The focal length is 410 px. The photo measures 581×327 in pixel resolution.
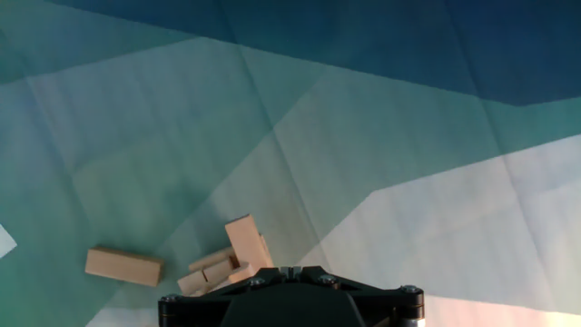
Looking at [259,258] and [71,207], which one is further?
[71,207]

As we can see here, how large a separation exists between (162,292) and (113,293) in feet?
0.175

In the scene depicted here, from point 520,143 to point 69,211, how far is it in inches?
18.76

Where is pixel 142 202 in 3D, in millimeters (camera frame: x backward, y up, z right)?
(-433, -34, -160)

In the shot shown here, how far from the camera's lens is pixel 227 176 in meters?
0.431

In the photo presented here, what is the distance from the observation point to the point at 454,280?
0.438 meters

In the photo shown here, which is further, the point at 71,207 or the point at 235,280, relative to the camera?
the point at 71,207

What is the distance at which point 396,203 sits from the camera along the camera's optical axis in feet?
1.417

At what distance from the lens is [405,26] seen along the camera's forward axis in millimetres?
417

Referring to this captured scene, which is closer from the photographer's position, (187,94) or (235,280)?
(235,280)

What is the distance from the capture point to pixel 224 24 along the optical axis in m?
0.418

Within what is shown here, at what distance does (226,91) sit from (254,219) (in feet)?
0.449

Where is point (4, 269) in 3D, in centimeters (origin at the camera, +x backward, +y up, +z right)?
(-44.0, -10.7, -31.1)

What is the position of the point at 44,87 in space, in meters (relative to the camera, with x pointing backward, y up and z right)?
(-0.425, 0.084, -0.258)

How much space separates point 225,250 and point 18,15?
321mm

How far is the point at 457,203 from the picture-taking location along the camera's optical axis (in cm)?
43.1

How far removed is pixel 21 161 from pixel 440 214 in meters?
0.444

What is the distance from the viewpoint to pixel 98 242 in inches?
17.20

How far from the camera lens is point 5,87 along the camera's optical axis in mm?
425

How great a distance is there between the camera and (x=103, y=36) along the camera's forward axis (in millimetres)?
420

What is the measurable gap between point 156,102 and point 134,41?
2.55 inches
